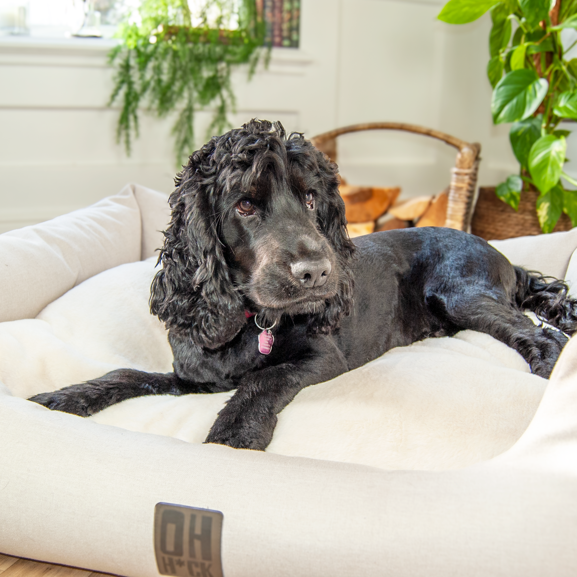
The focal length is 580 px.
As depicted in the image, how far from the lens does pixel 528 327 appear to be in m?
2.05

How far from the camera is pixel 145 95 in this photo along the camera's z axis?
177 inches

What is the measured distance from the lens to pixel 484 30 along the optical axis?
16.4 feet

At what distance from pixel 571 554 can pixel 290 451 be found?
67cm

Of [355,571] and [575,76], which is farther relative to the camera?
[575,76]

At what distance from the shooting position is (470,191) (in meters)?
3.89

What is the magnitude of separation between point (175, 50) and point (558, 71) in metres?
2.73

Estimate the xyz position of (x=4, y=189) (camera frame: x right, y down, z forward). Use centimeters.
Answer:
(-214, -74, 433)

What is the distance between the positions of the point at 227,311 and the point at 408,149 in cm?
437

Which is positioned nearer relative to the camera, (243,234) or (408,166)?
(243,234)

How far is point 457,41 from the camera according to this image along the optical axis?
5270mm

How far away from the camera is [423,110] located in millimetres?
5555

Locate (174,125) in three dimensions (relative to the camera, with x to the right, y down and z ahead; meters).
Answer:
(-0.91, -1.30, 4.60)

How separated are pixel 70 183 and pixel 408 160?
3.09m

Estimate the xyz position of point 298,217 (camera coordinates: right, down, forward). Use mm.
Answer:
(27, -199, 1607)

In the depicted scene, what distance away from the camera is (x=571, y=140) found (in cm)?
422

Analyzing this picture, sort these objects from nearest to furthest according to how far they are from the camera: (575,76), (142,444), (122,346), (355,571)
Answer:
(355,571) → (142,444) → (122,346) → (575,76)

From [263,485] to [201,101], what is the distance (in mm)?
3916

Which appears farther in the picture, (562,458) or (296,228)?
(296,228)

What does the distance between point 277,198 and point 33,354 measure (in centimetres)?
96

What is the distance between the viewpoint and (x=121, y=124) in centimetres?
444

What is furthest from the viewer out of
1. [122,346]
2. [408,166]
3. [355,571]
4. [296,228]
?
[408,166]

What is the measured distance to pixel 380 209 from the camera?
4816mm
